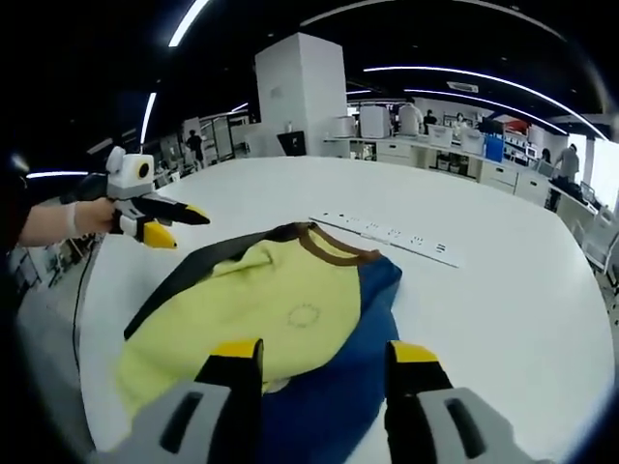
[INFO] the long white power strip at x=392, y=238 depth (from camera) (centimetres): 32.5
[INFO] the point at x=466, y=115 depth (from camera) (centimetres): 395.5
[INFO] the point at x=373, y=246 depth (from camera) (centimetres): 31.1
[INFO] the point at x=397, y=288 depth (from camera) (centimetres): 21.2
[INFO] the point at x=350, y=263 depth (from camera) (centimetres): 27.2
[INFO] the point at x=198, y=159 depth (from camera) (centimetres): 486.9
